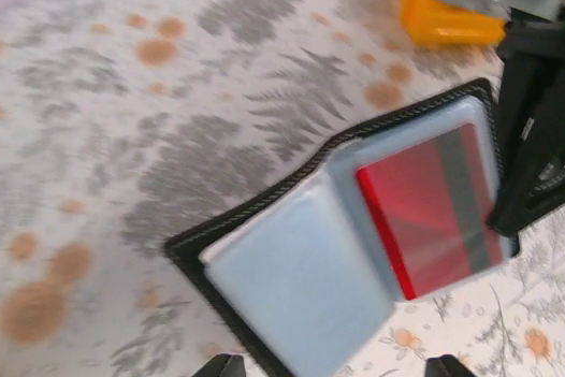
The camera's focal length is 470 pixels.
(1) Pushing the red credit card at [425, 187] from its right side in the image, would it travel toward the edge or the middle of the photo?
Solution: The middle
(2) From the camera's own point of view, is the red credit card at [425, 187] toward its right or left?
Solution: Right
